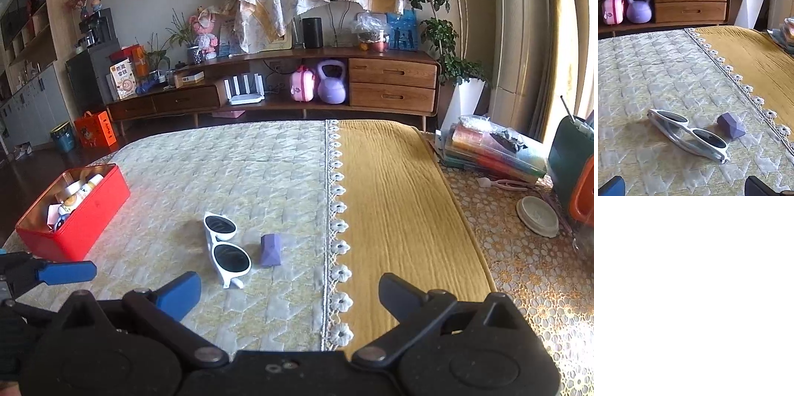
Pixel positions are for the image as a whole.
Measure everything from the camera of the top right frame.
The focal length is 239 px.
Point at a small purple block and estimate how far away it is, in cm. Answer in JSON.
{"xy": [731, 125], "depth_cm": 29.4}
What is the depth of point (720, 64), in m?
0.440
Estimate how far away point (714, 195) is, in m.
0.236
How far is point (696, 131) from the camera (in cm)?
28.7
